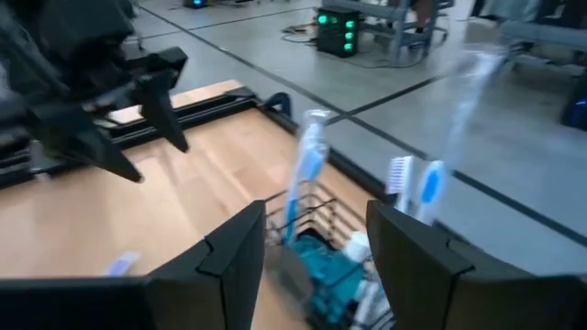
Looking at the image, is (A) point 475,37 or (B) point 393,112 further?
(A) point 475,37

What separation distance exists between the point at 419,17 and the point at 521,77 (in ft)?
3.818

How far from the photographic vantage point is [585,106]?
2009mm

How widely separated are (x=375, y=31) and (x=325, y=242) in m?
3.473

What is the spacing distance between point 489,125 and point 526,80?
1066mm

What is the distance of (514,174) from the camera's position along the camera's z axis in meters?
1.740

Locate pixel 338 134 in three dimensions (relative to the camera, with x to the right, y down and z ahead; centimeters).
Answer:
(33.9, -20.4, 215.8)

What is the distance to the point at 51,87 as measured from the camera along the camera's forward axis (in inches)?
9.15

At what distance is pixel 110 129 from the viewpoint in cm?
58.5

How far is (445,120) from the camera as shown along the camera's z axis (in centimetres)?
225.3

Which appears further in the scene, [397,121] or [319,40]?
[319,40]

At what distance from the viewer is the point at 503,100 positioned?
2.480 metres

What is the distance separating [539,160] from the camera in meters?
1.829

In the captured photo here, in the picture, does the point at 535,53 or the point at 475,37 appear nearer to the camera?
the point at 535,53

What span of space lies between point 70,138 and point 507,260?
1605mm

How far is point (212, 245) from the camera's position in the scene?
69mm

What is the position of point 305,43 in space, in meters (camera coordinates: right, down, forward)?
(0.183, -1.577, 3.941)

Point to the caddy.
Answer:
(320, 243)
